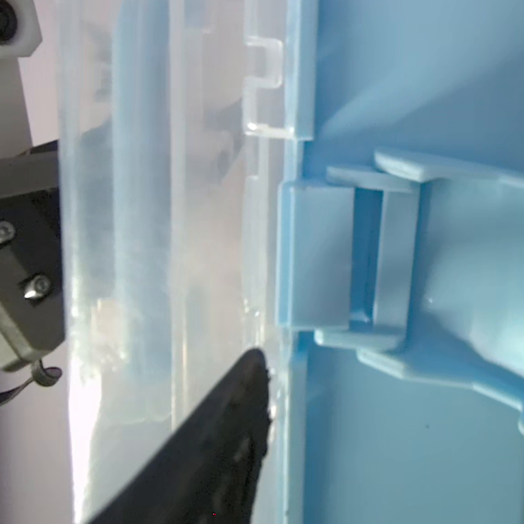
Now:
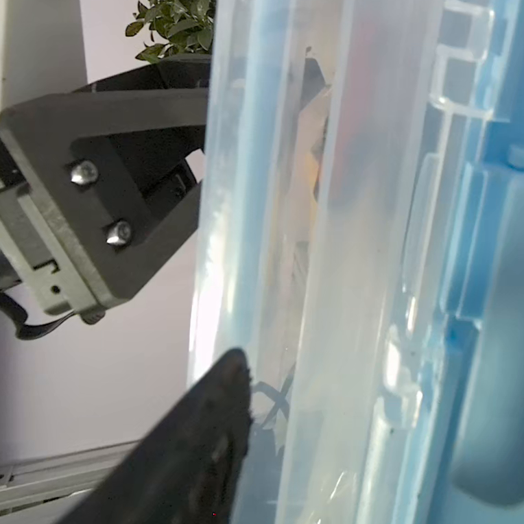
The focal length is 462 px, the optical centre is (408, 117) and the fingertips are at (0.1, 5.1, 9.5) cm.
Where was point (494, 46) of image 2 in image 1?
[287, 71]
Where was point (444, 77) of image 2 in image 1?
[254, 106]
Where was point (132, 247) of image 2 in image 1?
[50, 299]
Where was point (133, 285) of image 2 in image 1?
[53, 336]
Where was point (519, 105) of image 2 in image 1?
[324, 122]
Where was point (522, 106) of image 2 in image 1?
[333, 123]
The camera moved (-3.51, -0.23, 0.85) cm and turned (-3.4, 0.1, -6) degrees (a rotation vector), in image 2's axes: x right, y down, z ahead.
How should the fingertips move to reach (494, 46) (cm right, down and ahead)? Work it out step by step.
Match in image 1: (287, 71)
Lens distortion: small
With the camera's turn undone = (287, 71) rotated by (3.4, -0.1, 6) degrees = (292, 31)
Disparity in x = 292 - 494 = -202 px
Pixels from centre = 292 - 408 = -116 px
Depth = (focal length * move right - pixels from centre * move ahead) / disparity = (462 * (-3.51) - (-116) * 0.85) / (-202) = (-1621.62 - (-98.6)) / (-202) = -1523.02 / (-202) = 7.5 cm
Right of the camera = (x - centre x) * depth / focal length = (494 - 408) * 7.5 / 462 = 1.4 cm
Down from the camera = (y - centre y) * depth / focal length = (46 - 117) * 7.5 / 462 = -1.2 cm
From the fingertips = (right, down, depth) - fingertips = (1.4, -1.2, 7.5) - (0.1, 5.1, 9.5) = (1.3, -6.3, -2.0) cm
Between the fingers? no
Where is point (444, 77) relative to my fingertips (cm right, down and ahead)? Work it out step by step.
Match in image 1: (254, 106)
Lens distortion: small
With the camera's turn undone = (254, 106) rotated by (3.4, -0.1, 6) degrees = (256, 62)
Disparity in x = 256 - 444 = -188 px
Pixels from centre = 256 - 408 = -152 px
Depth = (focal length * move right - pixels from centre * move ahead) / disparity = (462 * (-3.51) - (-152) * 0.85) / (-188) = (-1621.62 - (-129.2)) / (-188) = -1492.42 / (-188) = 7.9 cm
Right of the camera = (x - centre x) * depth / focal length = (444 - 408) * 7.9 / 462 = 0.6 cm
Down from the camera = (y - centre y) * depth / focal length = (77 - 117) * 7.9 / 462 = -0.7 cm
From the fingertips = (right, down, depth) - fingertips = (0.6, -0.7, 7.9) - (0.1, 5.1, 9.5) = (0.5, -5.8, -1.6) cm
Between the fingers? no
